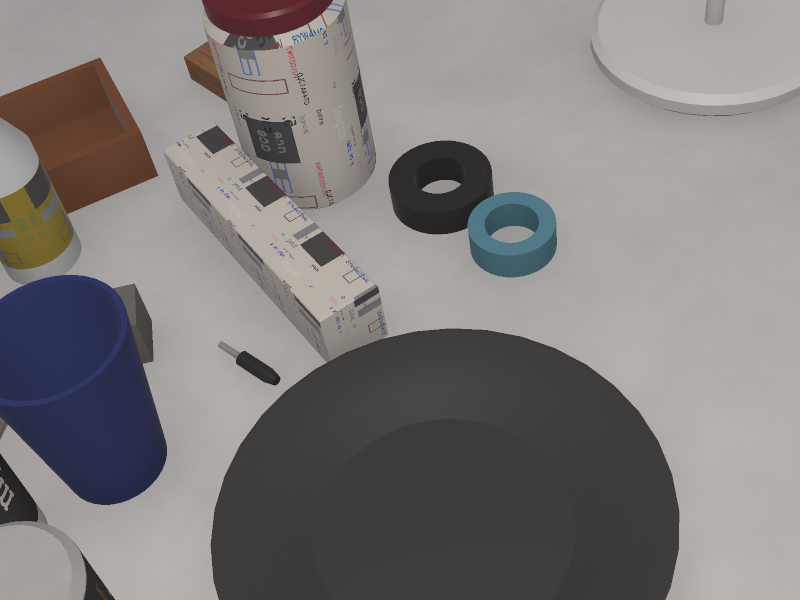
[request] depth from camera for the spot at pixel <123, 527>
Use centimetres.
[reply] 57.9
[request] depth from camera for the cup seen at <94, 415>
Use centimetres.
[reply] 52.3
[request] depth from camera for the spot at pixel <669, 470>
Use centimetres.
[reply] 53.6
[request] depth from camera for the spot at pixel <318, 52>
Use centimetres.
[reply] 62.6
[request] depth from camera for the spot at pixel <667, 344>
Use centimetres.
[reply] 61.0
